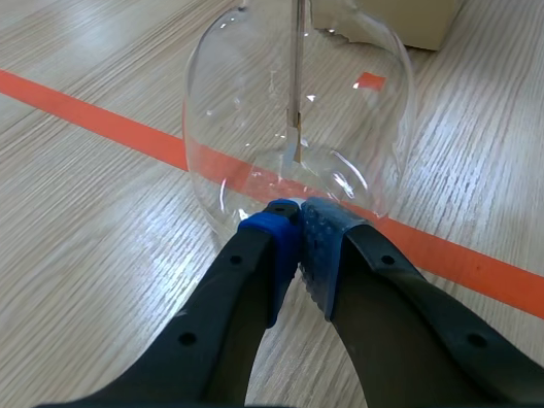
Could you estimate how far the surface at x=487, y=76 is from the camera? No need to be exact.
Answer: 26 centimetres
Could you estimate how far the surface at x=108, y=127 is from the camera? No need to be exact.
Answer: 25 centimetres
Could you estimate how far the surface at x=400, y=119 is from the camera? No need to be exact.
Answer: 24 centimetres
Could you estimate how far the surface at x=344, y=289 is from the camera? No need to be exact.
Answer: 12 centimetres
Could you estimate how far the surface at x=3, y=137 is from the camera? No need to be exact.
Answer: 25 centimetres
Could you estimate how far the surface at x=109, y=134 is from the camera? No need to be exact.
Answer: 25 centimetres
